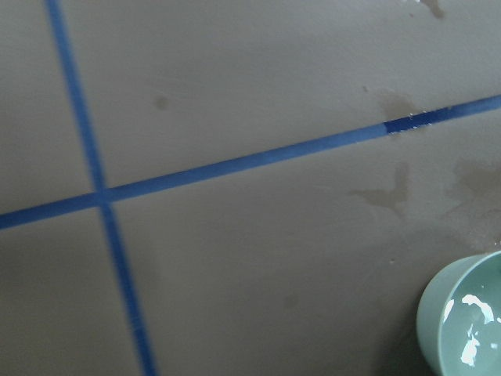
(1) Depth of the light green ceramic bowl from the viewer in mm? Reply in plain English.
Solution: The range from the camera to the light green ceramic bowl is 276 mm.
